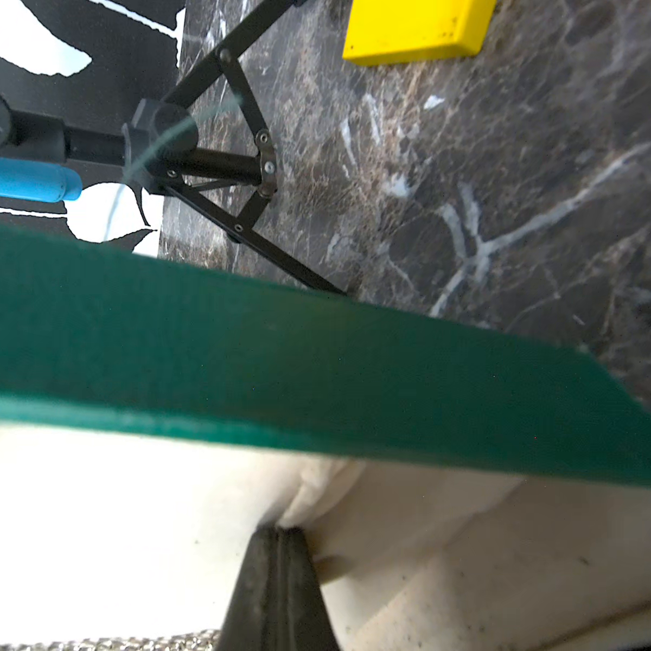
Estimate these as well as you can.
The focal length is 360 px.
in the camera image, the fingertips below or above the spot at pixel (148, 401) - below
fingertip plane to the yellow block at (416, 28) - 10.1 cm
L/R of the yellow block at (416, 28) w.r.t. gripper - right
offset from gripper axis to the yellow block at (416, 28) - 5.1 cm to the right, 12.2 cm up
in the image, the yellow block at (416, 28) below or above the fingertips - above
